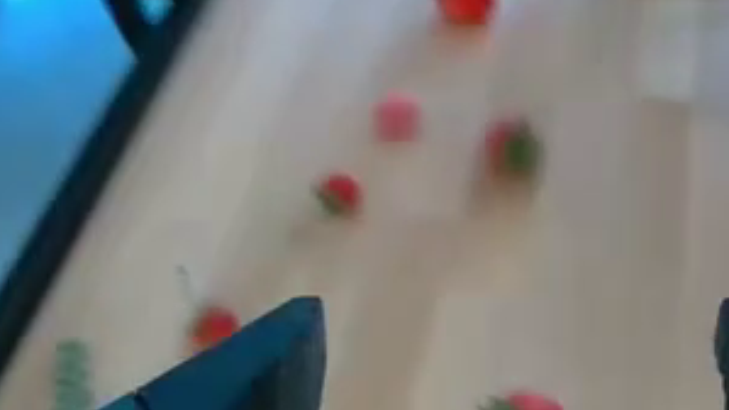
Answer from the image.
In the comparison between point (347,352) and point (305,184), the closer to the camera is point (347,352).
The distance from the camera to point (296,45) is 0.616 m.
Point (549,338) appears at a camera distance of 0.446 m.
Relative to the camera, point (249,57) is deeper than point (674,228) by 0.143 m.
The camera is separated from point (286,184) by 0.540 m.
